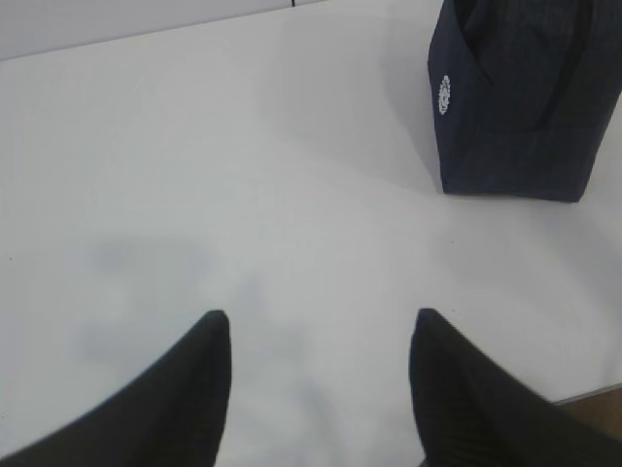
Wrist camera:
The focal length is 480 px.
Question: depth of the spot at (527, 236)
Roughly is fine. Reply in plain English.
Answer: From where the picture was taken, the spot at (527, 236) is about 41 centimetres away.

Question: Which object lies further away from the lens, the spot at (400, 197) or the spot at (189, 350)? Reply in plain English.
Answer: Given the spot at (400, 197) and the spot at (189, 350), the farther one from the lens is the spot at (400, 197).

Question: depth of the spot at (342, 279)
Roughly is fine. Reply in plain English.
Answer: In this image, the depth of the spot at (342, 279) is roughly 40 centimetres.

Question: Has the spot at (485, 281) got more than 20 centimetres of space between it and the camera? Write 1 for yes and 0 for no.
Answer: 1

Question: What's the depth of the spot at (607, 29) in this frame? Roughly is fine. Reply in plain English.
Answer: The z-distance from the camera to the spot at (607, 29) is 31 centimetres.

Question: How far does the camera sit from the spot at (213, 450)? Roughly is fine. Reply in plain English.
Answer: In this image, the depth of the spot at (213, 450) is roughly 11 centimetres.

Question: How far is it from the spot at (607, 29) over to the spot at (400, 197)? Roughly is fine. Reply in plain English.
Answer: The direct distance between the spot at (607, 29) and the spot at (400, 197) works out to 20 centimetres.

